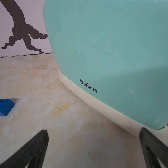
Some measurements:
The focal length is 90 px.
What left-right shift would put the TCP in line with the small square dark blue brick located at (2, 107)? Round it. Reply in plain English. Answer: Roughly 8 inches to the left for the small square dark blue brick located at (2, 107).
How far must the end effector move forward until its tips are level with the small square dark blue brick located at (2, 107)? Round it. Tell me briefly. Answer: 4 inches or so.
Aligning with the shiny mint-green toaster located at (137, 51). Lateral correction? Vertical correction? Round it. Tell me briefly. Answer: Slide 2 inches to the right and 3 inches up.
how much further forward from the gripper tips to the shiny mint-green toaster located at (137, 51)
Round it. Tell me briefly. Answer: 1 inch.
